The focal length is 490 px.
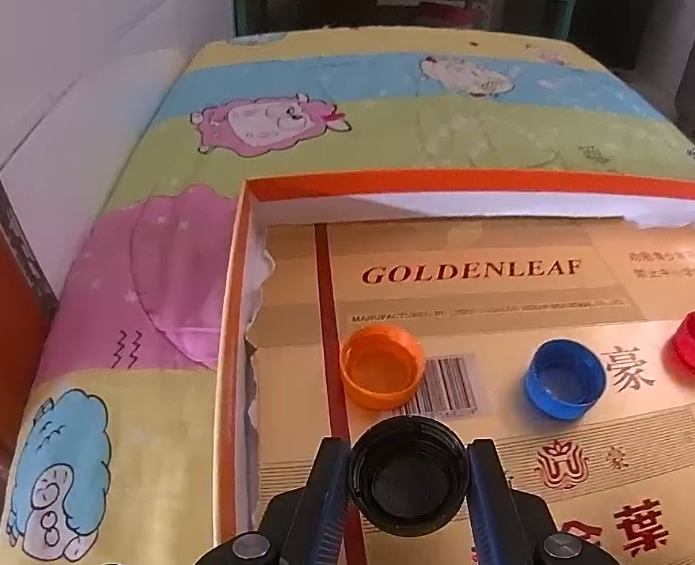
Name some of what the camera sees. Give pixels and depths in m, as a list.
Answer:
- blue cap (564, 377): 0.177 m
- orange-rimmed cardboard tray (476, 180): 0.246 m
- orange cap (382, 365): 0.181 m
- black bottle cap (408, 487): 0.115 m

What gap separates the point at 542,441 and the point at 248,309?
0.429 feet

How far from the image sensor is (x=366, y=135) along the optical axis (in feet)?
1.109

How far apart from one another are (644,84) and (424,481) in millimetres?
2555

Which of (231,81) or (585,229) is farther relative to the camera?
(231,81)

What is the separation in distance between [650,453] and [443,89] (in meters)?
0.348

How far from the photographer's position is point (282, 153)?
0.322 metres

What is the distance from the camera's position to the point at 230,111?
1.238ft

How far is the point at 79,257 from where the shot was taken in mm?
256

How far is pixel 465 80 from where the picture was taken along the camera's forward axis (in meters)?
0.427

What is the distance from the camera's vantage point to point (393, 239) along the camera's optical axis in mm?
248

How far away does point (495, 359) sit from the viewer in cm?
18.9

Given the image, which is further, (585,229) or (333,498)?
(585,229)

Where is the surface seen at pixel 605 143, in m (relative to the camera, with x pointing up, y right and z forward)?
(0.119, 0.206, 0.348)

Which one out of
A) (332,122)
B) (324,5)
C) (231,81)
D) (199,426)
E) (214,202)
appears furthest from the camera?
(324,5)

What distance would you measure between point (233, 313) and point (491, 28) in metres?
2.451

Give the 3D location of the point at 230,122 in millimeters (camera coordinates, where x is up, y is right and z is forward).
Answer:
(125, -93, 361)

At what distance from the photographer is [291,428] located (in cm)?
16.8
